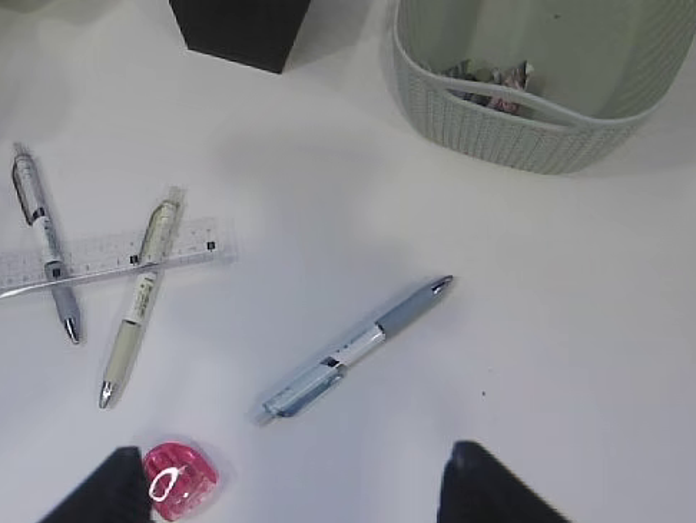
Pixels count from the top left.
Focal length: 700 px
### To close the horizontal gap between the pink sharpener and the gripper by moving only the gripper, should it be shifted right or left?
left

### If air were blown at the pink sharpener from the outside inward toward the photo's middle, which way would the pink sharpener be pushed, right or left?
right

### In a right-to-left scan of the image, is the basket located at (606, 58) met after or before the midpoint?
before

